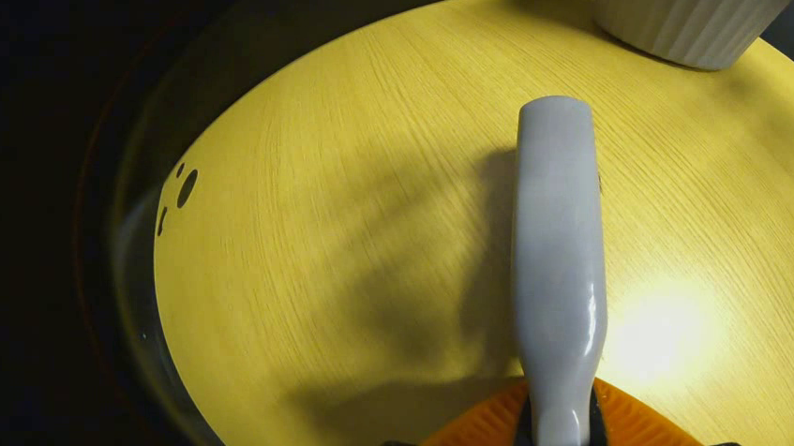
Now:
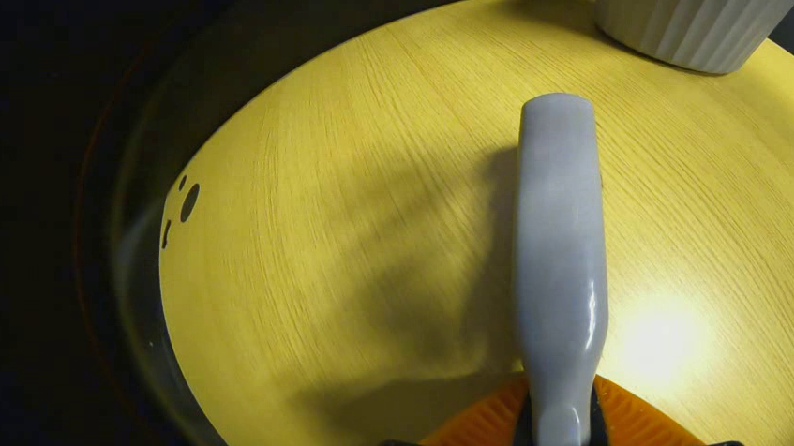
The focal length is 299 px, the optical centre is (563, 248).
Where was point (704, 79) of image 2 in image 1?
[698, 74]
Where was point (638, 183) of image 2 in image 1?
[635, 167]
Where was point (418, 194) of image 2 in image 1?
[423, 174]
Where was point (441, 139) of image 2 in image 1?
[445, 123]
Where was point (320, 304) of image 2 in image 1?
[318, 282]
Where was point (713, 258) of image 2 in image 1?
[708, 239]
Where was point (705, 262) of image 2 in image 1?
[700, 243]
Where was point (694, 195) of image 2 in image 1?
[688, 180]
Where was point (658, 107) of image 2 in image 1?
[653, 99]
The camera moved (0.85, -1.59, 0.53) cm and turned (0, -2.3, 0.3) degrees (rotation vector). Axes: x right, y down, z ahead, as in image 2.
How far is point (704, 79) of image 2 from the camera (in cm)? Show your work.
In image 1: (698, 74)
Lens distortion: too large to triangulate
Depth by eye ≈ 25.9 cm
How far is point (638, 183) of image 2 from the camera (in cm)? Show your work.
In image 1: (635, 167)
Lens distortion: too large to triangulate
Depth by eye ≈ 20.4 cm
